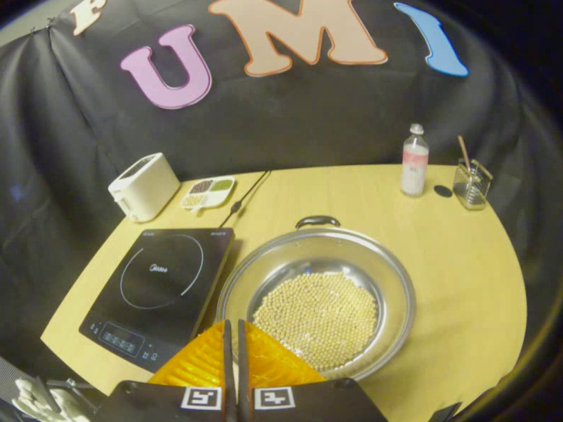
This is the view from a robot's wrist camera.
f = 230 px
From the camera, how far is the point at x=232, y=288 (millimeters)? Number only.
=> 303
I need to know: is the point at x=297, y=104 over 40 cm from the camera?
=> yep
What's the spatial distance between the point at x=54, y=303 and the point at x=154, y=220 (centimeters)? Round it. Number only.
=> 58
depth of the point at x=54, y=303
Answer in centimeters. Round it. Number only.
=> 45
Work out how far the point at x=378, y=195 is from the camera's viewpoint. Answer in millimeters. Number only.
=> 541
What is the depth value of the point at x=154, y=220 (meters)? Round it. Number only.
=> 0.61
